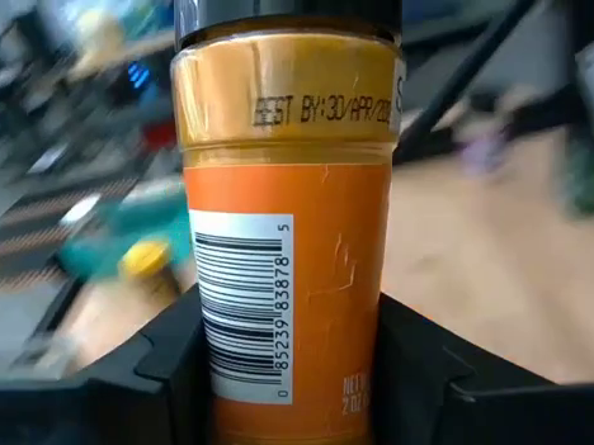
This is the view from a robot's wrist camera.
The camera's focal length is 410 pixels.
[request] If you crop this photo a little at a time from the top edge, which of the orange-bodied jar at x=288, y=71 or the lid at x=147, y=255 gets cut off first?
[reply] the orange-bodied jar
[request] If a bug swapped left and right in a detector, which object would it wrongly call the right one, the orange-bodied jar at x=288, y=71 or the lid at x=147, y=255?
[reply] the lid
[request] To give the orange-bodied jar at x=288, y=71 more sideways clearance from the lid at x=147, y=255, which way should the orange-bodied jar at x=288, y=71 be slid in the image, left or right?
[reply] right
